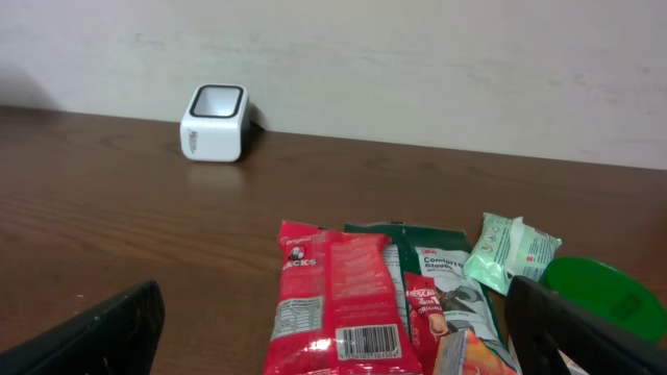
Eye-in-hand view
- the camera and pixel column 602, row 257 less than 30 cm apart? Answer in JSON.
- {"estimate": false}
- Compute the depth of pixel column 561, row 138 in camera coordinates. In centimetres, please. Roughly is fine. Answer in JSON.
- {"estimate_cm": 57}
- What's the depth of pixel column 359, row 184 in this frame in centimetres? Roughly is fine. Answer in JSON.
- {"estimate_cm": 48}
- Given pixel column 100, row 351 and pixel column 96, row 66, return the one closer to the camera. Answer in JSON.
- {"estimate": "pixel column 100, row 351"}
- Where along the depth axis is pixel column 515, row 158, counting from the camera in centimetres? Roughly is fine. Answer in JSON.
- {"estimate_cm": 59}
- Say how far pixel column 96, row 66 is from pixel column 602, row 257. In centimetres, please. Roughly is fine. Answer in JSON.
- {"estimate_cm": 82}
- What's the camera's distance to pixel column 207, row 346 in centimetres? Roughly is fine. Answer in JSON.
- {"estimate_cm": 26}
